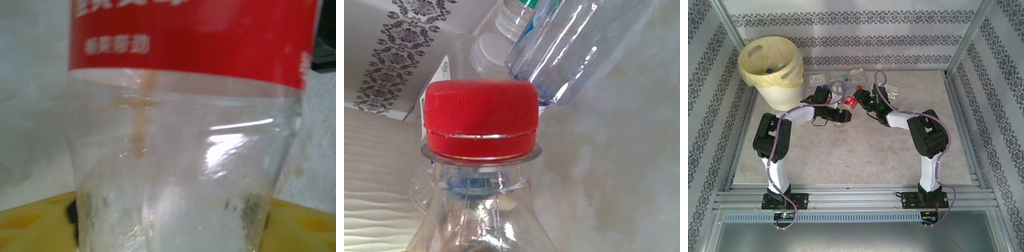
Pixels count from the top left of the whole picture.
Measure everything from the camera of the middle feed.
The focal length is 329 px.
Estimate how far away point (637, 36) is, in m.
0.199
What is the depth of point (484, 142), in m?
0.072
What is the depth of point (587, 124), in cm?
22.6
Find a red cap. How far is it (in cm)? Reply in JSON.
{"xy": [480, 119], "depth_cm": 7.1}
